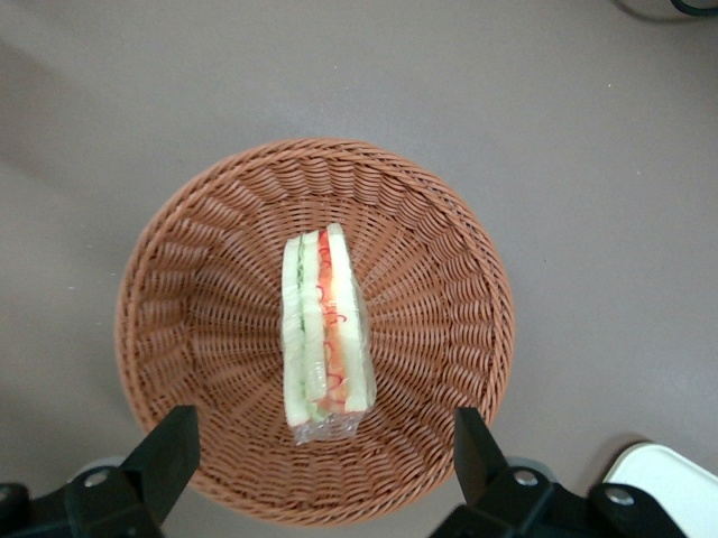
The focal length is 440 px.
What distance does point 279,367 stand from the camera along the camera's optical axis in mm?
359

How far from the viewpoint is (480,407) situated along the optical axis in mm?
325

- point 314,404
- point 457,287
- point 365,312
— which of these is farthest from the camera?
point 457,287

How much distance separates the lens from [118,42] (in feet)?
1.127

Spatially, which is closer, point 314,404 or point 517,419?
point 314,404

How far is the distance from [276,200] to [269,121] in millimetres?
66

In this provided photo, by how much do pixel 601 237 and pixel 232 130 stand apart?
0.329 meters

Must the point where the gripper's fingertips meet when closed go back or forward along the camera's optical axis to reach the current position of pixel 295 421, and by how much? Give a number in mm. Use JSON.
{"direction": "forward", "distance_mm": 81}

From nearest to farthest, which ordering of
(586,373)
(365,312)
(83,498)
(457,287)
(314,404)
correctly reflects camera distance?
(83,498) → (314,404) → (365,312) → (457,287) → (586,373)

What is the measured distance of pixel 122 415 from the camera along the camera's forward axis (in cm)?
37.0

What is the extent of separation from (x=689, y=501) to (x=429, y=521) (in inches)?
9.65

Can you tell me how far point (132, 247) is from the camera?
1.175 feet

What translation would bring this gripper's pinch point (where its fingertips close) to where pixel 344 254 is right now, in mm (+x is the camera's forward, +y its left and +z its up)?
(144, 0, 66)

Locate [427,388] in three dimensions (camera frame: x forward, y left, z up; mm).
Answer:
(367, -56, -96)

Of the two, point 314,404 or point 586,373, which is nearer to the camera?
point 314,404

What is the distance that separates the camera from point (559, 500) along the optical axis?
0.101 metres

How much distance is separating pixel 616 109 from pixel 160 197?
1.285ft

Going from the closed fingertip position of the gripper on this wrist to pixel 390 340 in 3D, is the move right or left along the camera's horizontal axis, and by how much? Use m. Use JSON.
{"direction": "right", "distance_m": 0.036}

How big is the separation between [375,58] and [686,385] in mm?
402

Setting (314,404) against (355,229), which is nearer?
(314,404)

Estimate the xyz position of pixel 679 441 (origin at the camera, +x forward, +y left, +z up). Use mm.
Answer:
(402, -295, -154)

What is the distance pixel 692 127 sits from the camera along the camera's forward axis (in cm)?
37.6

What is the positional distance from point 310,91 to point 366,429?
0.935ft

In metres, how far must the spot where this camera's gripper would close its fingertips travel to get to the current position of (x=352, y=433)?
0.217

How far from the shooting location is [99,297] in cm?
36.0

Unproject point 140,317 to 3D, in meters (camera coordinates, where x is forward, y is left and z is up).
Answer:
(0.317, 0.162, -0.031)

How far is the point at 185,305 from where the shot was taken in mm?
352
